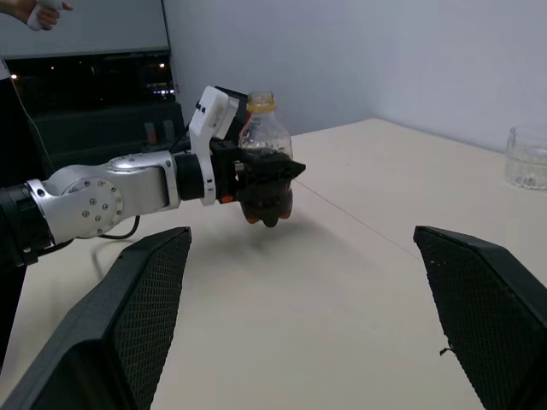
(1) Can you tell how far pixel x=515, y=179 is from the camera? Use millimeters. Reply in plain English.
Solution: Roughly 529 millimetres from the viewpoint.
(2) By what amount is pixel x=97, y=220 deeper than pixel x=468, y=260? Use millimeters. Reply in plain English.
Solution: The gap is 226 millimetres.
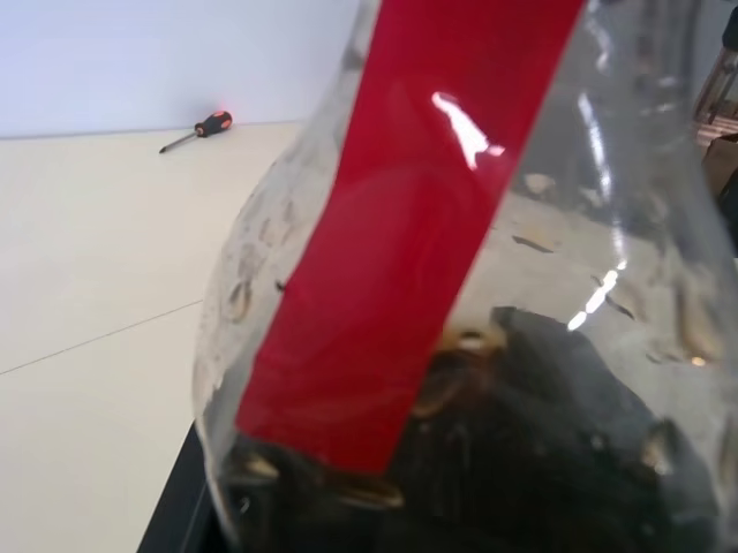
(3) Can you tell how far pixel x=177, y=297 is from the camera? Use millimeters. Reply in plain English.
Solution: Roughly 334 millimetres from the viewpoint.
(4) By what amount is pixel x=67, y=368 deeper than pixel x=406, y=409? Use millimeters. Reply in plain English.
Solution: The gap is 175 millimetres.
